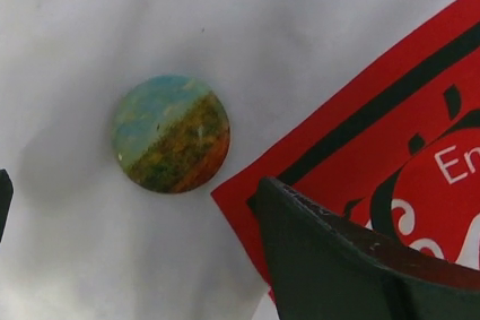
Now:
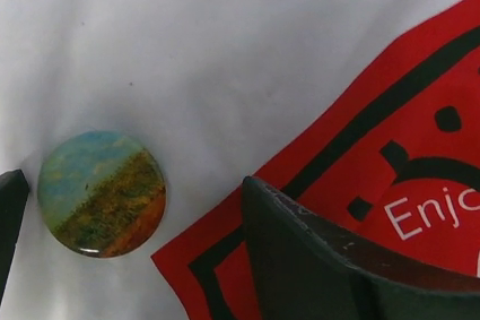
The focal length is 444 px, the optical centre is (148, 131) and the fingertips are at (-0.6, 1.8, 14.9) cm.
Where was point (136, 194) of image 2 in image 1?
[203, 134]
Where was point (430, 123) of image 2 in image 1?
out of view
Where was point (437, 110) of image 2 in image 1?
out of view
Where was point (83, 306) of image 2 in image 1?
[150, 239]
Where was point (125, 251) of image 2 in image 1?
[193, 187]
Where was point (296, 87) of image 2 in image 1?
[357, 34]
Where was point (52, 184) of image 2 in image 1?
[125, 125]
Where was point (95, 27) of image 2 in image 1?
out of view
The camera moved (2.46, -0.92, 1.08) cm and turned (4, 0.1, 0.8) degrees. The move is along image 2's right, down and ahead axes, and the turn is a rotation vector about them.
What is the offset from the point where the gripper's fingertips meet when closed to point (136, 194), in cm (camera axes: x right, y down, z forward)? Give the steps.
In image 1: (203, 134)
Lens distortion: small
Corrected for the turn = (203, 134) rotated by (-4, -0.1, -0.8) degrees = (203, 164)
Disparity in x = 203 - 136 = 67 px
Pixels from centre = 203 - 148 = 55 px
Depth = (focal length · move right - pixels from centre · move ahead) / disparity = (444 · 2.46 - 55 · 1.08) / 67 = (1092.24 - 59.4) / 67 = 1032.84 / 67 = 15.4 cm
Right of the camera = (x - centre x) · depth / focal length = (136 - 148) · 15.4 / 444 = -0.4 cm
Down from the camera = (y - centre y) · depth / focal length = (194 - 131) · 15.4 / 444 = 2.2 cm
Offset = (right, down, depth) - fingertips = (-0.4, 2.2, 15.4) - (-0.6, 1.8, 14.9) = (0.2, 0.4, 0.5) cm
Is that point where the fingertips would close? yes
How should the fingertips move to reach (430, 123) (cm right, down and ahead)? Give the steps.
In image 1: out of view, so can't triangulate
Estimated depth ≈ 13.7 cm
Right of the camera = (x - centre x) · depth / focal length = (430 - 148) · 13.7 / 444 = 8.7 cm
Down from the camera = (y - centre y) · depth / focal length = (123 - 131) · 13.7 / 444 = -0.2 cm
Offset = (right, down, depth) - fingertips = (8.7, -0.2, 13.7) - (-0.6, 1.8, 14.9) = (9.3, -2.0, -1.2) cm
Is that point where the fingertips would close? no
